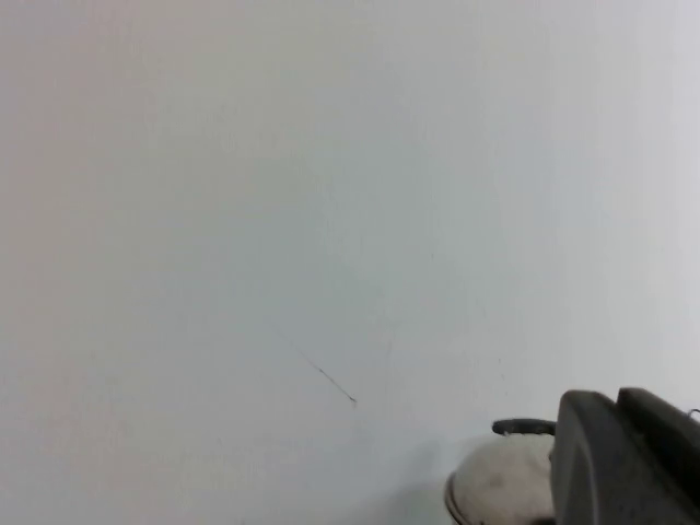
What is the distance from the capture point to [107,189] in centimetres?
55.1

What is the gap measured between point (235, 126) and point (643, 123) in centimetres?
50.0

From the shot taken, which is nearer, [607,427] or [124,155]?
[607,427]

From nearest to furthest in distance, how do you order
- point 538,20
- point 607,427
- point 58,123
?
point 607,427 < point 58,123 < point 538,20

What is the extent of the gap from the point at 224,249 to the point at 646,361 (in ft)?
1.880

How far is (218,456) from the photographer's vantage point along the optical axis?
0.602 m

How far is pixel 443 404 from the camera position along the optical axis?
2.334 feet

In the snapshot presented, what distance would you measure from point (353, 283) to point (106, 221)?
9.10 inches

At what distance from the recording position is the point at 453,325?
70.4 centimetres

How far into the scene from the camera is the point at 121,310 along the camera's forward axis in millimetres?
559

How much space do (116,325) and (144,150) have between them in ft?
0.492

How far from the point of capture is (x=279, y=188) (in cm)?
60.9

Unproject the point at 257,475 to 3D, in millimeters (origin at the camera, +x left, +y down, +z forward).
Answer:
(83, 191, 621)

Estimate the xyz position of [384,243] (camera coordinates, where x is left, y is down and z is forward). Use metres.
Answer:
(-0.038, -0.028, 0.655)

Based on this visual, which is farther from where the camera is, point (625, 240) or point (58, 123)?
point (625, 240)

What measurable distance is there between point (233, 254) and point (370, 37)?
0.240 meters

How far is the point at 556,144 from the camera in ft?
2.439

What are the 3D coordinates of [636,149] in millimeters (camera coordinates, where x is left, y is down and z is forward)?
(-346, -146, 795)

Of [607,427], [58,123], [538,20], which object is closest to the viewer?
[607,427]

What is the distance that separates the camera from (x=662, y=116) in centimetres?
80.7

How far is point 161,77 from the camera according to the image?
1.851 feet

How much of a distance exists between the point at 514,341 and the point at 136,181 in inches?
17.48
